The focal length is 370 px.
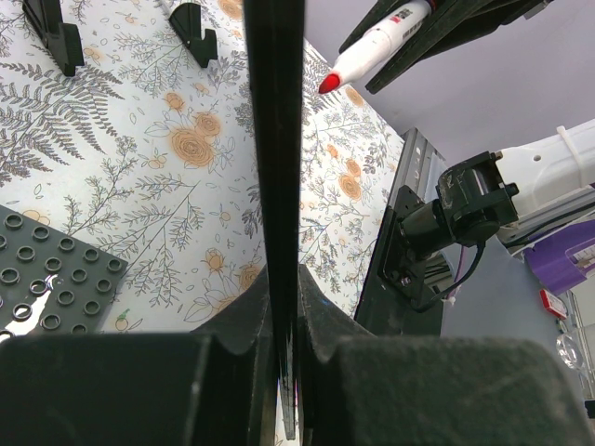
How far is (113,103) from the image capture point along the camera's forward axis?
1.054 ft

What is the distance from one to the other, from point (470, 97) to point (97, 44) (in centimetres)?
58.2

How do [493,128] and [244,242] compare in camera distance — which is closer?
[244,242]

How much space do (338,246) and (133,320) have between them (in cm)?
23.7

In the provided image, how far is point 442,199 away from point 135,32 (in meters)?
0.389

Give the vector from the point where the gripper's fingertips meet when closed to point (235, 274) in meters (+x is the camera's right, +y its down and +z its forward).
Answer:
(-0.046, 0.024, 0.168)

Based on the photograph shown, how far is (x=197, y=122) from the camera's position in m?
0.372

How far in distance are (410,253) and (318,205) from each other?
0.500 ft

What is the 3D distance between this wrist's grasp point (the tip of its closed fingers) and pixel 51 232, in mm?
177

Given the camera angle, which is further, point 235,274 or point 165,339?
point 235,274

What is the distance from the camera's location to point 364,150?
557mm

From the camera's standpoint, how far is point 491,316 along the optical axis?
0.563 m

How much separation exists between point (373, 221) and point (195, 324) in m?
0.286

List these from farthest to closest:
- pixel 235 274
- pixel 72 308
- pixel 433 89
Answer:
pixel 433 89 → pixel 235 274 → pixel 72 308

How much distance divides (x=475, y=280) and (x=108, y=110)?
56.4 cm

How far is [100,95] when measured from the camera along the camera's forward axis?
1.041ft

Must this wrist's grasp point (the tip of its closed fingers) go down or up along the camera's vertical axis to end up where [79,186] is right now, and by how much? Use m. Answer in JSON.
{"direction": "up", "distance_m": 0.048}

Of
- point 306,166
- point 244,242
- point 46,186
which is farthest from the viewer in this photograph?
point 306,166

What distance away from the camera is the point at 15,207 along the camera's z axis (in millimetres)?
238

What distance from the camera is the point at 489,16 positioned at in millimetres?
155

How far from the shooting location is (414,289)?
460 mm

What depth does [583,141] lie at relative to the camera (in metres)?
0.354

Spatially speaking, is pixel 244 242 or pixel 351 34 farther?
pixel 244 242

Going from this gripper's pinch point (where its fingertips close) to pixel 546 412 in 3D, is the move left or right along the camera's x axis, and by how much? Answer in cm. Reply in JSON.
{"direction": "right", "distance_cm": 2.3}

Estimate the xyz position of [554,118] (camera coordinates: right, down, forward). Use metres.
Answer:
(0.449, -0.183, 0.612)

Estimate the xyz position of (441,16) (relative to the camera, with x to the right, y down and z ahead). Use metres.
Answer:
(0.051, -0.071, 0.122)

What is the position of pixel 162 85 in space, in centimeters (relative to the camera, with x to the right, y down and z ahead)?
(-12.9, -14.2, 36.6)
